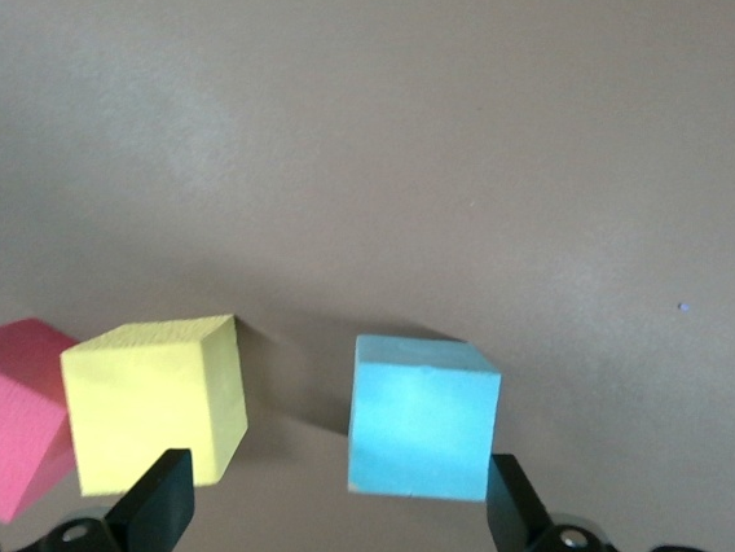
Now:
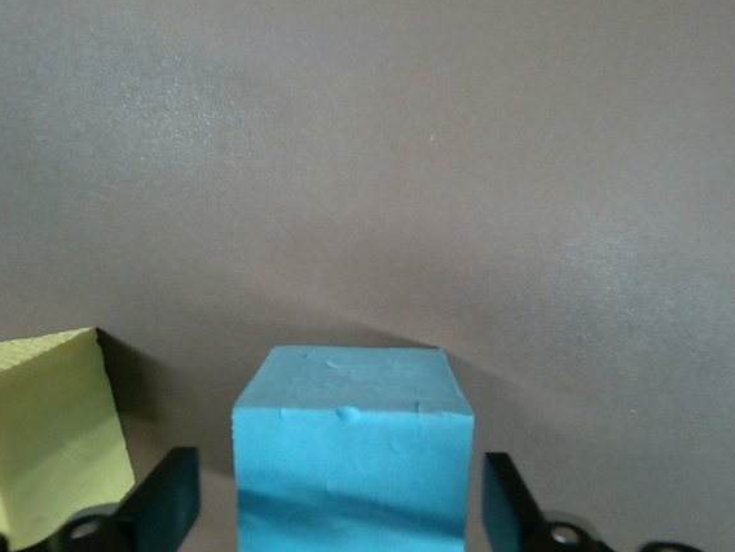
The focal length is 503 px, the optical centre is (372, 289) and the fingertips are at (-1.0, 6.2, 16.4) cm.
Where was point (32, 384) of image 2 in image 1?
[216, 346]
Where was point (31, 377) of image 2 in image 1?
[216, 341]
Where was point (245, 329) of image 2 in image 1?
[337, 322]
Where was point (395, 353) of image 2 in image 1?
[440, 343]
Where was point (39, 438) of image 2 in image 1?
[218, 381]
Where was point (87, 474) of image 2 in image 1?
[231, 412]
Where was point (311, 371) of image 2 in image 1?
[392, 348]
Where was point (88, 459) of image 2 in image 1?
[231, 402]
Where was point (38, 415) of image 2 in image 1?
[217, 366]
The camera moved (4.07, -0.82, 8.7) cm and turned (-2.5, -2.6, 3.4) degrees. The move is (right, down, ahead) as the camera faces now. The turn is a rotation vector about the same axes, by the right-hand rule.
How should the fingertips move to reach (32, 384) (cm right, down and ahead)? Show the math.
In image 1: (216, 346)
Lens distortion: small
Corrected for the turn = (216, 346) rotated by (2.5, 2.6, -3.4) degrees = (244, 332)
Shift in x = 244 − 32 = 212 px
Pixels from centre = 244 − 372 = -128 px
Depth = (focal length × move right − pixels from centre × move ahead) ÷ shift = (503 × 4.07 − (-128) × 8.7) ÷ 212 = (2047.21 − (-1113.6)) ÷ 212 = 3160.81 ÷ 212 = 14.9 cm
Right of the camera = (x − centre x) × depth ÷ focal length = (32 − 372) × 14.9 ÷ 503 = -10.1 cm
Down from the camera = (y − centre y) × depth ÷ focal length = (384 − 289) × 14.9 ÷ 503 = 2.8 cm
From the fingertips = (right, down, depth) − fingertips = (-10.1, 2.8, 14.9) − (-1.0, 6.2, 16.4) = (-9.1, -3.4, -1.5) cm
Between the fingers? no
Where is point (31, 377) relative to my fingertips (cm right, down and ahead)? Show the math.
In image 1: (216, 341)
Lens distortion: small
Corrected for the turn = (216, 341) rotated by (2.5, 2.6, -3.4) degrees = (244, 327)
Shift in x = 244 − 31 = 213 px
Pixels from centre = 244 − 372 = -128 px
Depth = (focal length × move right − pixels from centre × move ahead) ÷ shift = (503 × 4.07 − (-128) × 8.7) ÷ 213 = (2047.21 − (-1113.6)) ÷ 213 = 3160.81 ÷ 213 = 14.8 cm
Right of the camera ≈ -10.2 cm
Down from the camera ≈ 2.6 cm
From the fingertips = (right, down, depth) − fingertips = (-10.2, 2.6, 14.8) − (-1.0, 6.2, 16.4) = (-9.2, -3.6, -1.6) cm
Between the fingers? no
